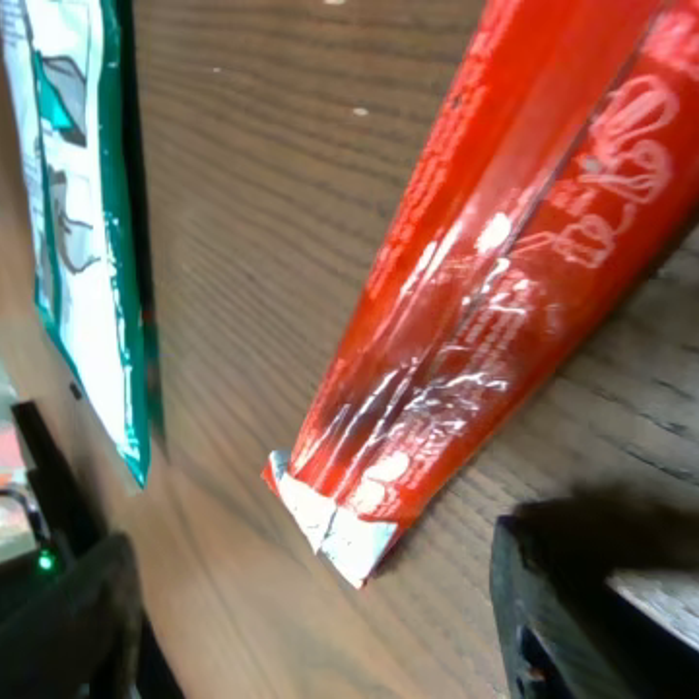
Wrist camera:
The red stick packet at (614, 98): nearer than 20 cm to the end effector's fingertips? Yes.
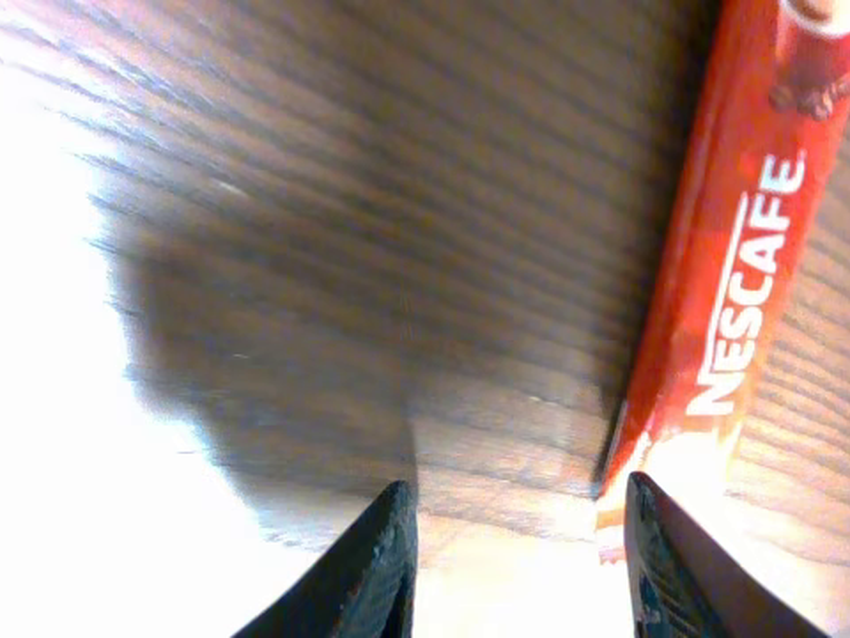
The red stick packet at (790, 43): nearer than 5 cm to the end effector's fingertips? No.
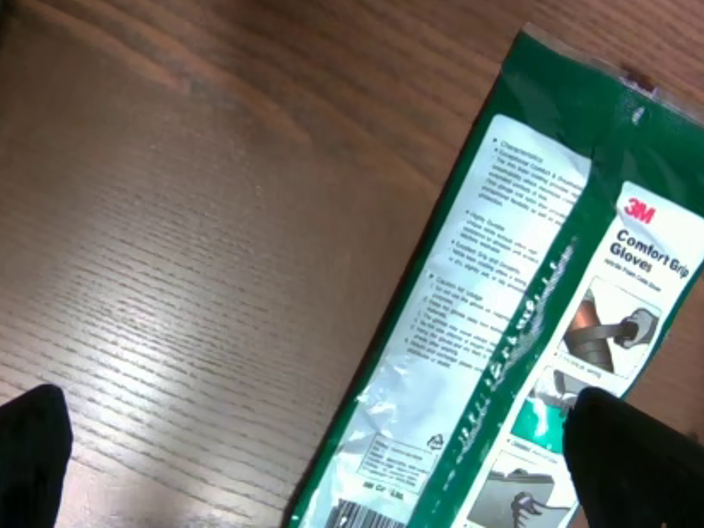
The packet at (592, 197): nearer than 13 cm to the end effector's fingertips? No.
